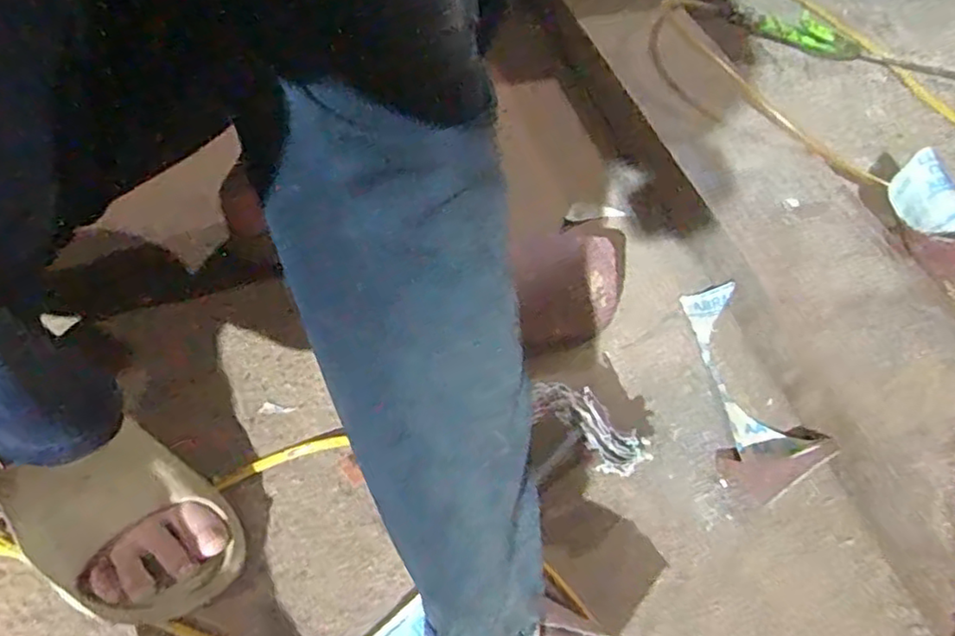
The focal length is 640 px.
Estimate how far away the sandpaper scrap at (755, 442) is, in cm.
50.0
